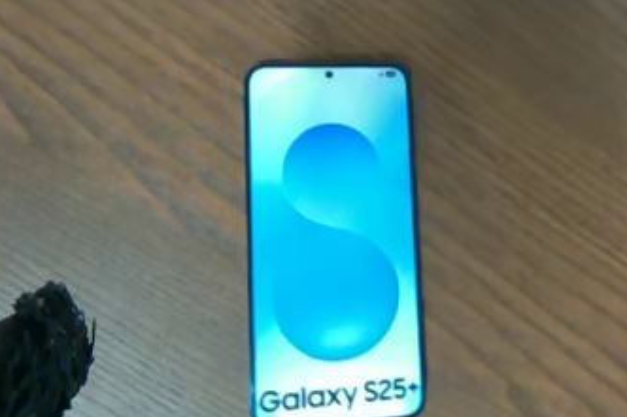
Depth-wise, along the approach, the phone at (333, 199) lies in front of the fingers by 15.7 cm.
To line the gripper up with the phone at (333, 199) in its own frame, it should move 1.7 cm to the left and 7.5 cm down.
